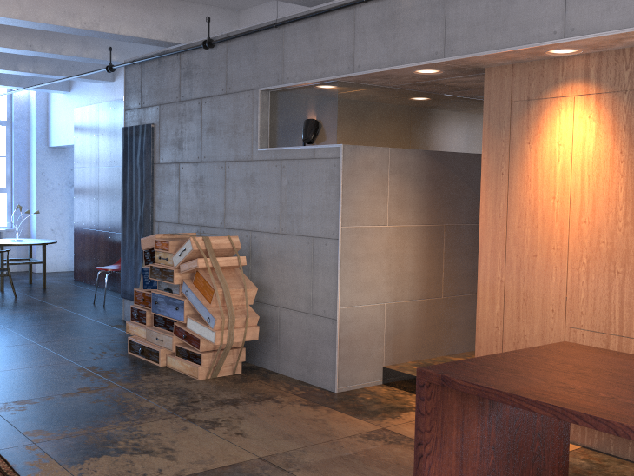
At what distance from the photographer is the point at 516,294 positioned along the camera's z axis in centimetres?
575

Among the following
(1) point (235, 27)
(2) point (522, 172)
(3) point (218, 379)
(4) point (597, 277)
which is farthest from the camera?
(1) point (235, 27)

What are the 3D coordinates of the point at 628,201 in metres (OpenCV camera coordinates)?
(2.03, -0.24, 5.03)

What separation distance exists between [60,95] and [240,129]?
8128 millimetres

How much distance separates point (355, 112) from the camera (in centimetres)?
687

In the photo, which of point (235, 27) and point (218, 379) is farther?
point (235, 27)

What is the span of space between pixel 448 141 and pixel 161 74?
3583 mm

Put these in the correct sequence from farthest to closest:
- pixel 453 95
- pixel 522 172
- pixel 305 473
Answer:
pixel 453 95, pixel 522 172, pixel 305 473

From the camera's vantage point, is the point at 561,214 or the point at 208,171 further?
the point at 208,171

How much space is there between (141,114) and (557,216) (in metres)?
5.80

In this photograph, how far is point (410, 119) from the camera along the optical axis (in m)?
7.29

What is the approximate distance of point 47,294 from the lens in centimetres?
1220

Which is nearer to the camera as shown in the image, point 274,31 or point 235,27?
point 274,31

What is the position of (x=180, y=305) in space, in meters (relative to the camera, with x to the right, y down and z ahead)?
(-1.30, 0.64, 7.30)

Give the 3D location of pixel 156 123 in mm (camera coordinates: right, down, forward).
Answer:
(-1924, -1370, 9210)

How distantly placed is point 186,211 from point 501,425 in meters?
5.58

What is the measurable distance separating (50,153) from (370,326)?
10.5 meters

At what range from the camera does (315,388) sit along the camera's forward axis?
6.79 m

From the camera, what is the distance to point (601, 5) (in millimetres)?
4617

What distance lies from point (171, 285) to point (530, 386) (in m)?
4.91

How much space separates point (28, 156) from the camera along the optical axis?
1535 centimetres

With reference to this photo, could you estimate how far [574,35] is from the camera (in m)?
4.76

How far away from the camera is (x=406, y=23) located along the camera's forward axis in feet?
19.3
